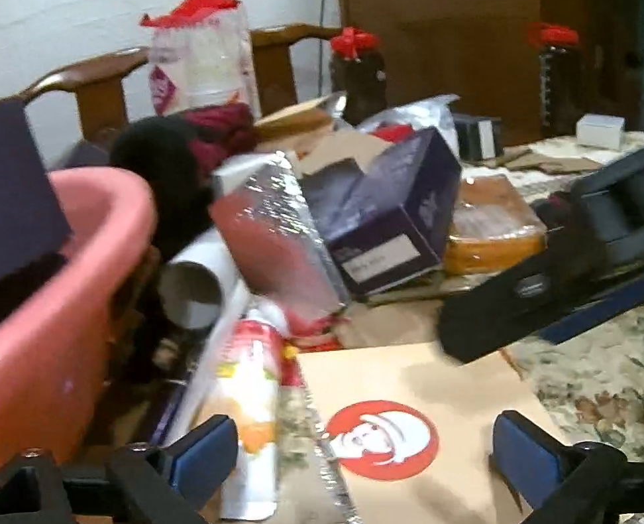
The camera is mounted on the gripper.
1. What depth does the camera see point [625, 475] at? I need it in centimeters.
Roughly 7.7cm
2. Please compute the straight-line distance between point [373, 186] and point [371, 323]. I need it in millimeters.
Roughly 90mm
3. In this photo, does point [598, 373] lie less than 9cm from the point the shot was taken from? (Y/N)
N
